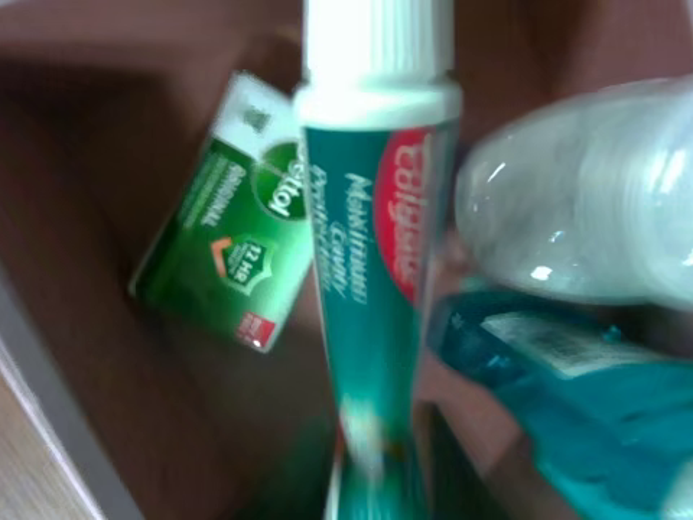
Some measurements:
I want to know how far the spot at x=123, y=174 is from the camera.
It's about 19.2 cm away.
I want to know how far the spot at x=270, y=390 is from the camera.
It's about 20.6 cm away.
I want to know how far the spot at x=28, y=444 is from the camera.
It's about 20.3 cm away.
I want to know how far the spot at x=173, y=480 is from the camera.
It's about 15.0 cm away.
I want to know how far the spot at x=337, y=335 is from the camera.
It's about 7.0 cm away.
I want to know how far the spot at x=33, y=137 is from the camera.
It's about 15.9 cm away.
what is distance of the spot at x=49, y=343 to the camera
It's about 11.6 cm away.
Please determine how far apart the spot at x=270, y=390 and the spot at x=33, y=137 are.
Straight line: 13.0 cm.
